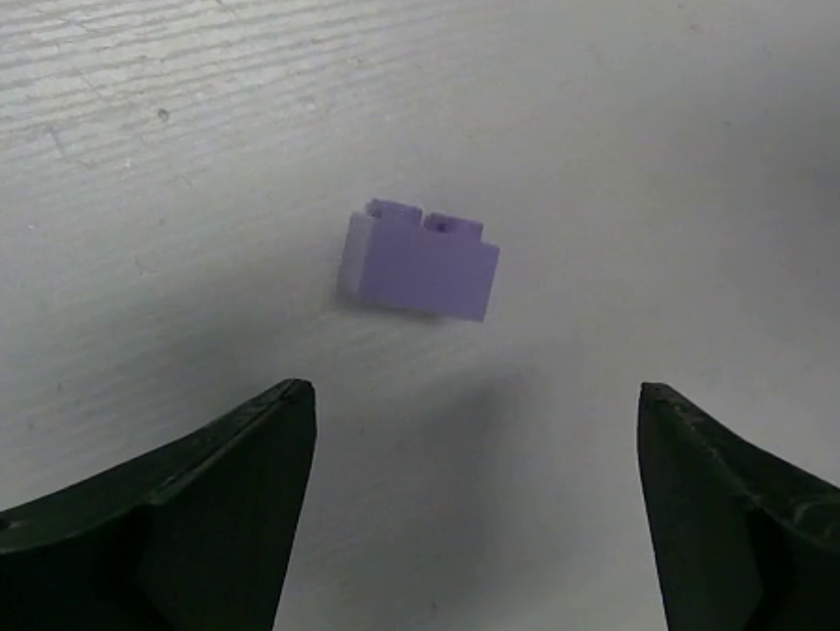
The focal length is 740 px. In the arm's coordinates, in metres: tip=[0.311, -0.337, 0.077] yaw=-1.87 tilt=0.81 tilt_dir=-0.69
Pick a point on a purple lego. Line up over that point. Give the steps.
Purple lego: at (432, 266)
Where the gripper would land: (399, 344)
Error right in the picture: about 0.001 m
Error up in the picture: about 0.024 m
Picture right, in the arm's axes = (cos(yaw), sin(yaw)) = (cos(-1.87), sin(-1.87)) = (-0.295, -0.956)
Picture up, in the arm's axes = (-sin(yaw), cos(yaw)) = (0.956, -0.295)
Move = error right * picture right + error up * picture up = 0.001 * (-0.295, -0.956) + 0.024 * (0.956, -0.295) = (0.023, -0.008) m
Target = tip + move = (0.311, -0.337) + (0.023, -0.008) = (0.334, -0.345) m
Length of the move = sqrt(0.023^2 + (-0.008)^2) = 0.024 m
Lined up to begin with (within 0.02 m)? 0.024 >= 0.02, so no
